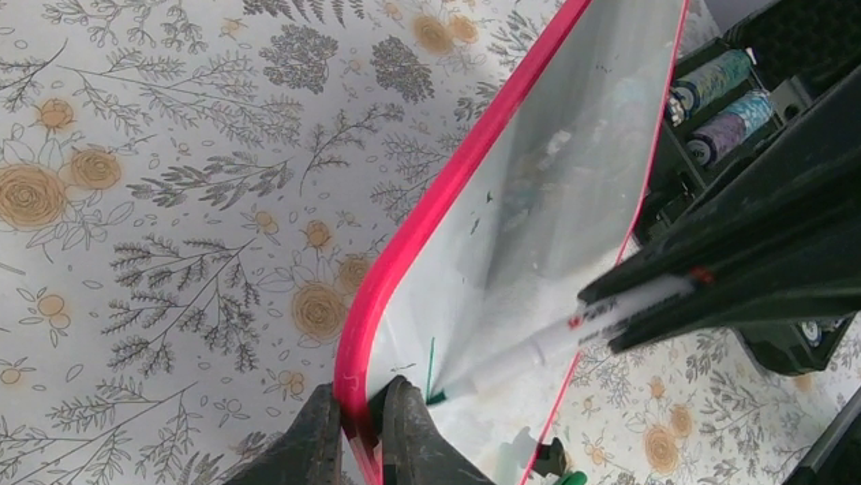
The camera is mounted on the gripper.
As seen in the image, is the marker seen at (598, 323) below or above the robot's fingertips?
above
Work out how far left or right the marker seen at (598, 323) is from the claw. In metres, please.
0.063 m to the right
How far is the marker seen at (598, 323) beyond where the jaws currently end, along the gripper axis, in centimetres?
2.3 cm
